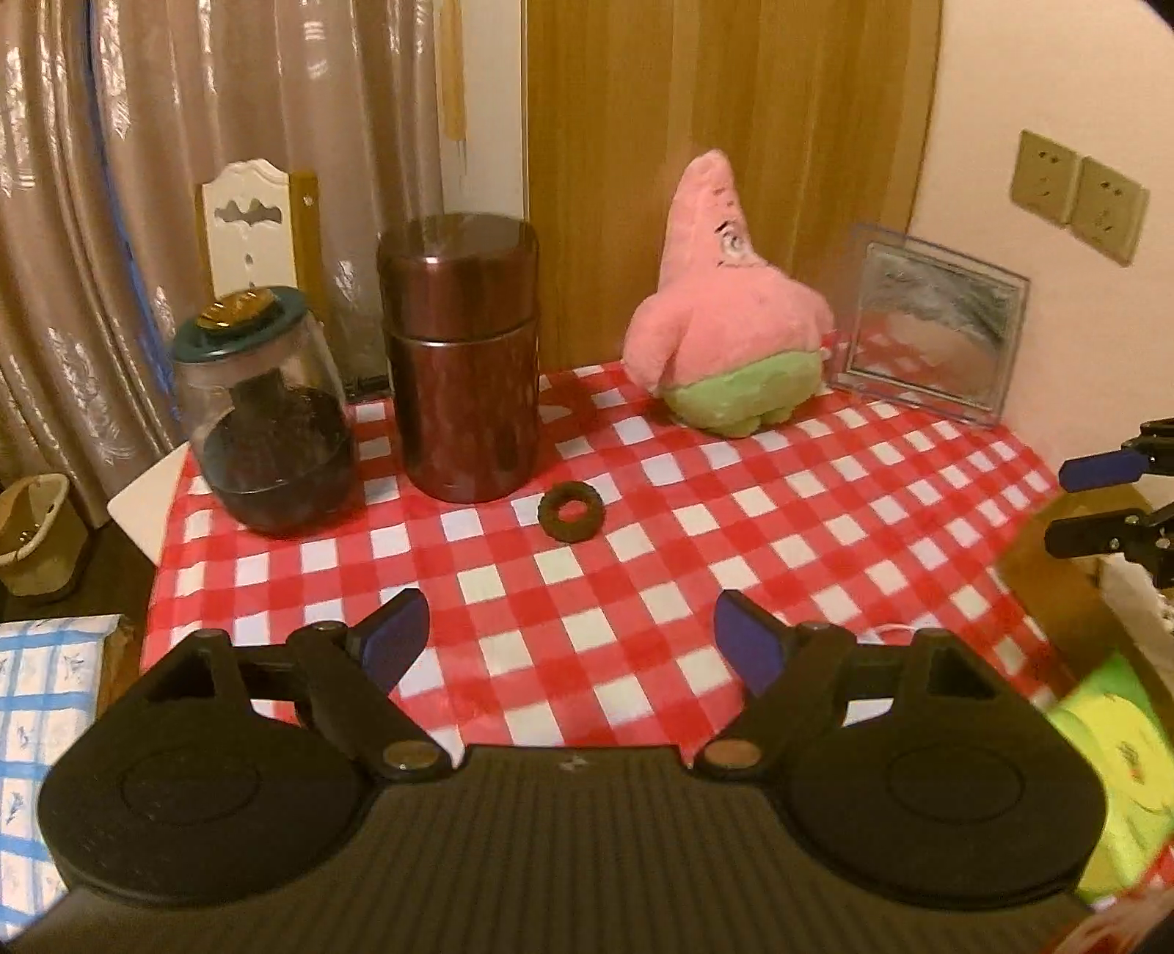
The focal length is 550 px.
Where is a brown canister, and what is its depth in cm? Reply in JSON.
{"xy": [458, 279], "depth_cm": 30.4}
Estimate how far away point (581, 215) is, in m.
0.446
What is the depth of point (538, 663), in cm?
30.7
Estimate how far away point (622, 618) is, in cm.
33.2
